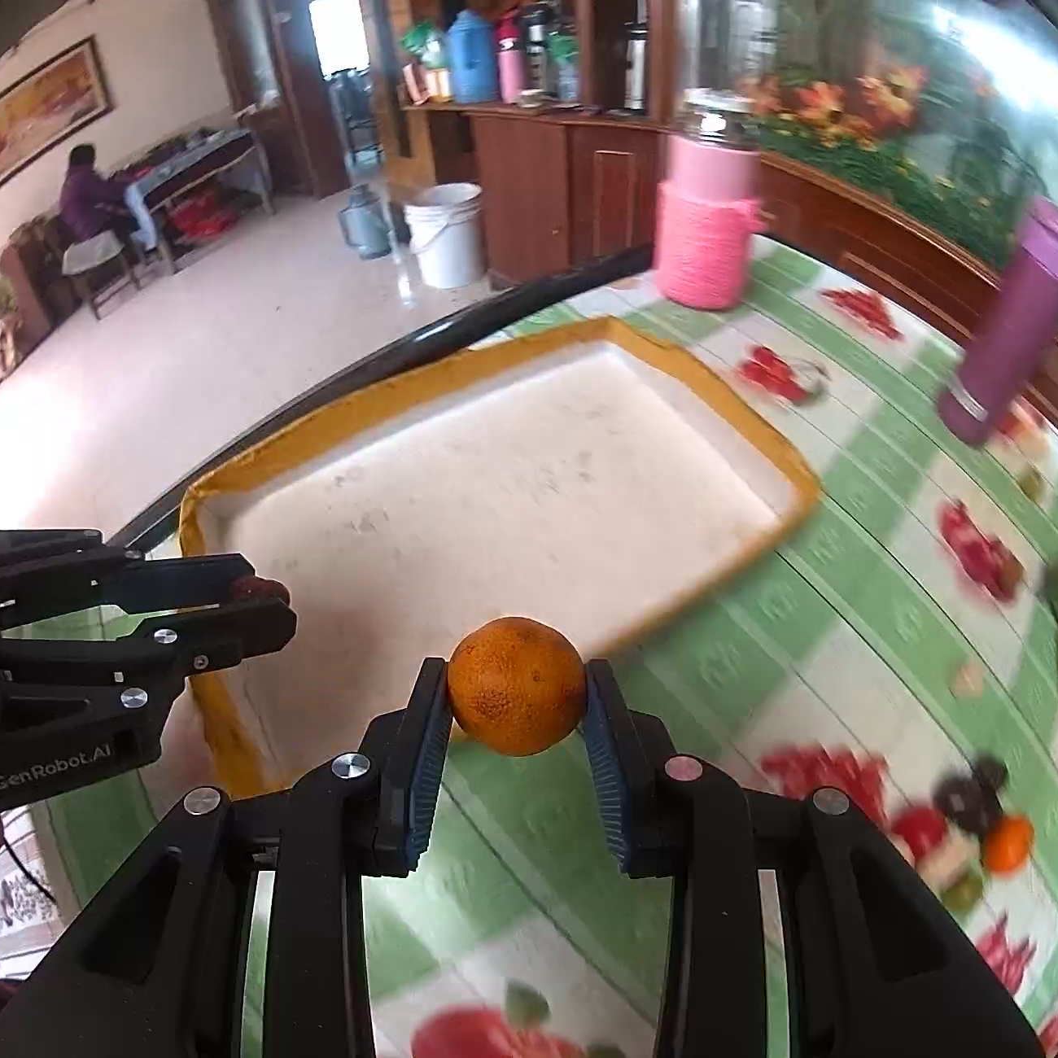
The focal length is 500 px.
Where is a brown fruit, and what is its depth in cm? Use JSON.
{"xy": [515, 681], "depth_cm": 9.9}
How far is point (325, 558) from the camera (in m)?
0.253
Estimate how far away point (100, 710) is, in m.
0.078
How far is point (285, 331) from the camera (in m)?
1.737
